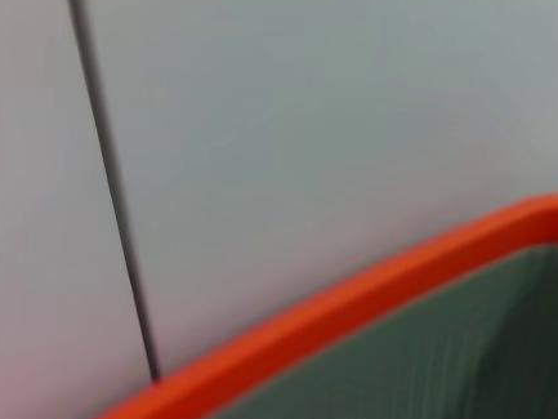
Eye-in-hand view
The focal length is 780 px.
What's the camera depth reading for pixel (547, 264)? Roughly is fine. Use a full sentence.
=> Pixel (547, 264) sits 38 centimeters from the camera.
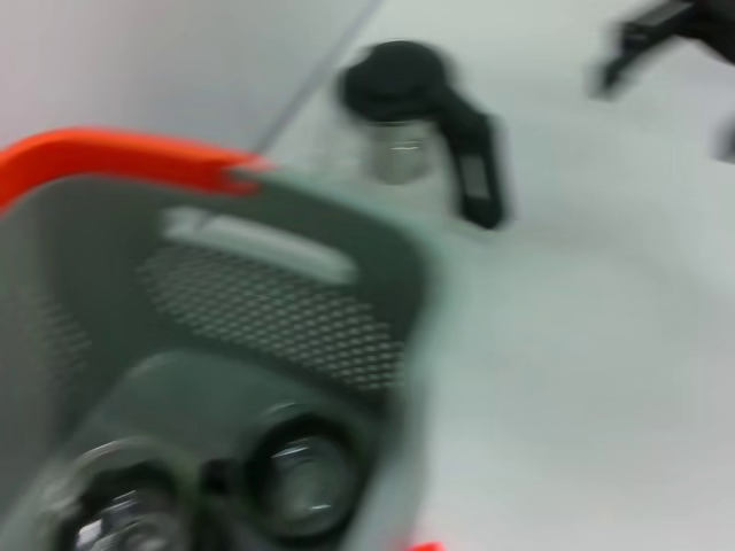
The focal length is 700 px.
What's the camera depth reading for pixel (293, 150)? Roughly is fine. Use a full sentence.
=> Pixel (293, 150) sits 62 centimeters from the camera.
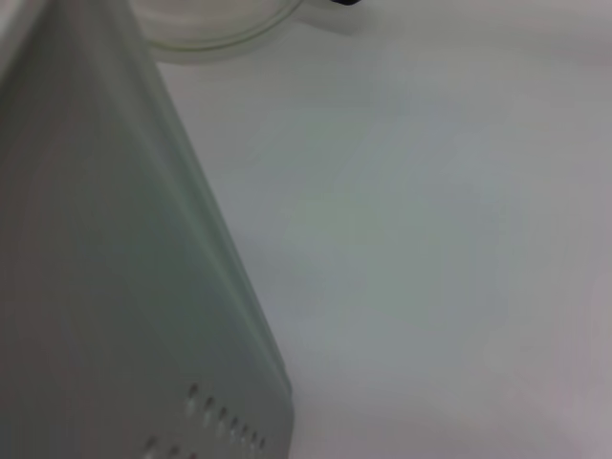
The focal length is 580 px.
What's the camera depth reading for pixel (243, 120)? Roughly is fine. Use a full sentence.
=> Pixel (243, 120) sits 28 centimeters from the camera.
